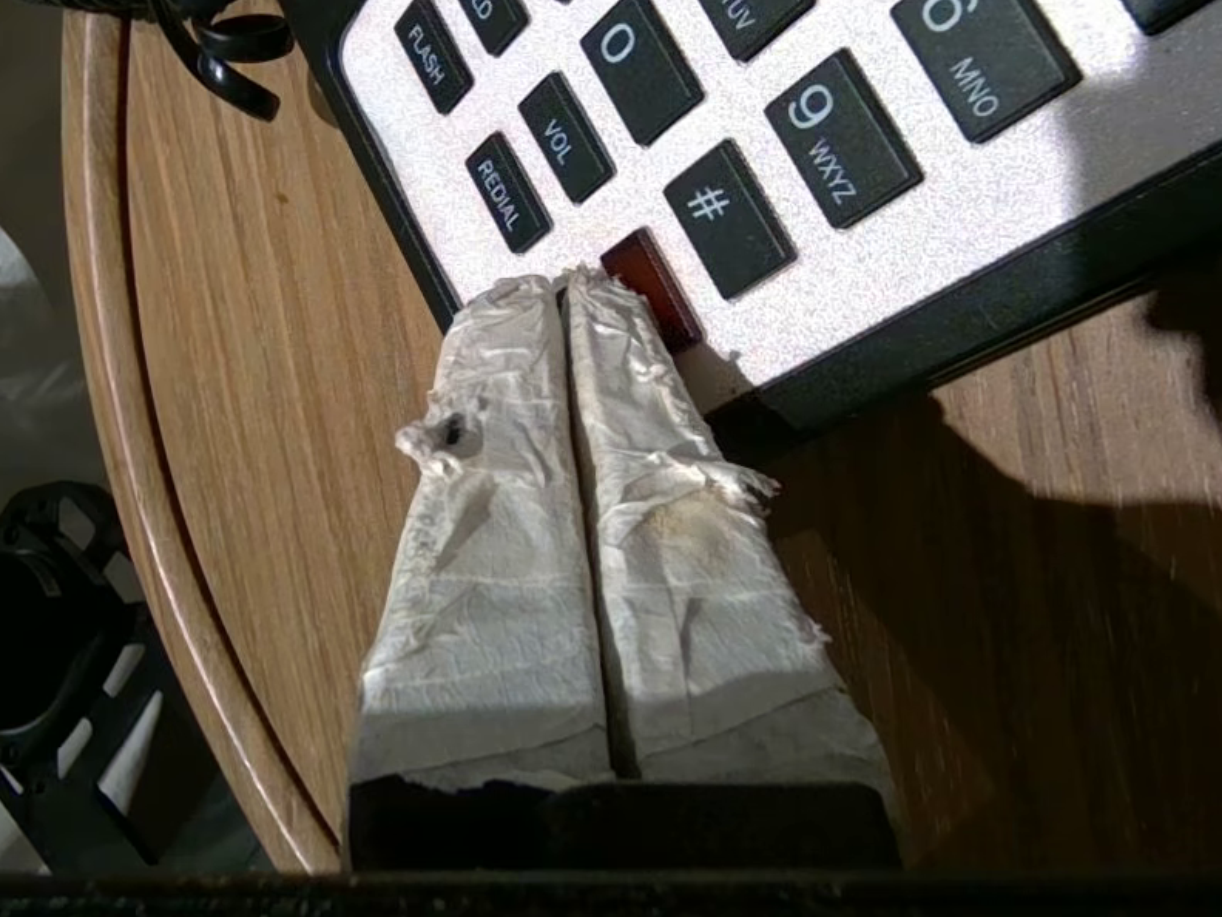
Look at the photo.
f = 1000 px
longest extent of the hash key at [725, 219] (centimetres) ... 1.5
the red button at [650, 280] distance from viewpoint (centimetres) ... 11.6
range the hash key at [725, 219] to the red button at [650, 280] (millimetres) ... 13
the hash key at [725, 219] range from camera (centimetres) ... 10.6
